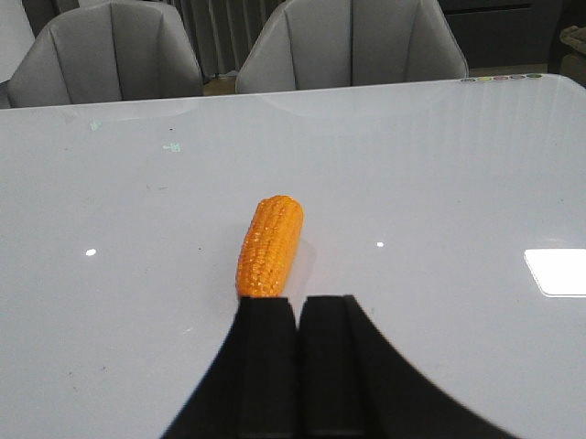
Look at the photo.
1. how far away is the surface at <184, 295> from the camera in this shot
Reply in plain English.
It's roughly 39 centimeters from the lens.
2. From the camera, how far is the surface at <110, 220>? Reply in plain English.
Roughly 51 centimeters from the viewpoint.
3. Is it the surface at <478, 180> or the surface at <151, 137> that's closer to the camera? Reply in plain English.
The surface at <478, 180>, it seems.
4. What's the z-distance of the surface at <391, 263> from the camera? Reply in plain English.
It's about 40 centimeters away.
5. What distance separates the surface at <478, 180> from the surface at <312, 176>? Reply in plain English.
I get 19 centimeters.
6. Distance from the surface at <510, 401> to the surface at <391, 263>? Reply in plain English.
~15 centimeters
